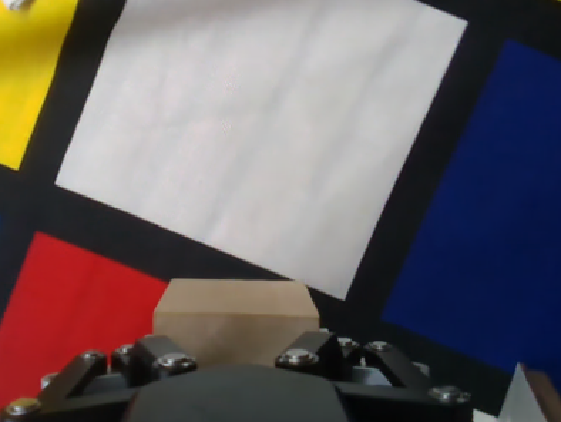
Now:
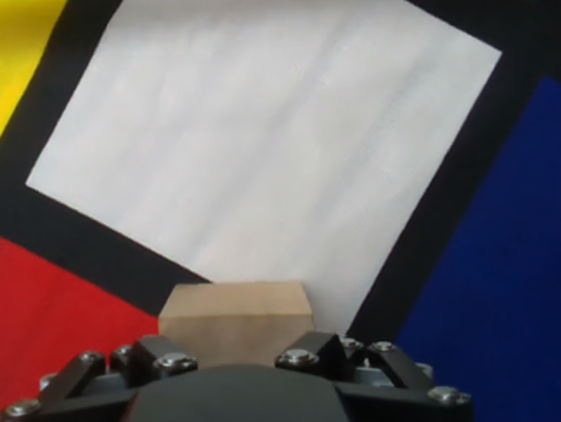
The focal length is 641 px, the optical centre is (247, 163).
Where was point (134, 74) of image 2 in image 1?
[138, 77]
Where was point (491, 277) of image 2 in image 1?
[474, 225]
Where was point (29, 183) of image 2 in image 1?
[57, 182]
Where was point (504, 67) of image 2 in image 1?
[471, 35]
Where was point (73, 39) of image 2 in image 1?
[81, 52]
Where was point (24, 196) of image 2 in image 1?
[55, 194]
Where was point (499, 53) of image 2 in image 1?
[464, 23]
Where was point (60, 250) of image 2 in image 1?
[91, 238]
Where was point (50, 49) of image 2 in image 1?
[62, 62]
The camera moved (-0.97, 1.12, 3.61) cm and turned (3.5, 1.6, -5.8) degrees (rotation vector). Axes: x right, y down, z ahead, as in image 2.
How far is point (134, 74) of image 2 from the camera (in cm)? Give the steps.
In image 1: (138, 77)
Lens distortion: small
With the camera's turn undone = (138, 77) rotated by (-3.5, -1.6, 5.8) degrees = (128, 105)
Shift in y = 105 − 74 = 31 px
Pixels from centre = 105 − 163 = -58 px
Depth = (focal length × move down − pixels from centre × move ahead) ÷ shift = (641 × 1.12 − (-58) × 3.61) ÷ 31 = (717.92 − (-209.38)) ÷ 31 = 927.3 ÷ 31 = 29.9 cm
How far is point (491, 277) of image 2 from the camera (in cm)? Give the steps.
In image 1: (474, 225)
Lens distortion: small
With the camera's turn undone = (474, 225) rotated by (-3.5, -1.6, 5.8) degrees = (447, 286)
Shift in x = 447 − 491 = -44 px
Pixels from centre = 447 − 247 = 200 px
Depth = (focal length × move right − pixels from centre × move ahead) ÷ shift = (641 × (-0.97) − 200 × 3.61) ÷ (-44) = (-621.77 − 722) ÷ (-44) = -1343.77 ÷ (-44) = 30.5 cm
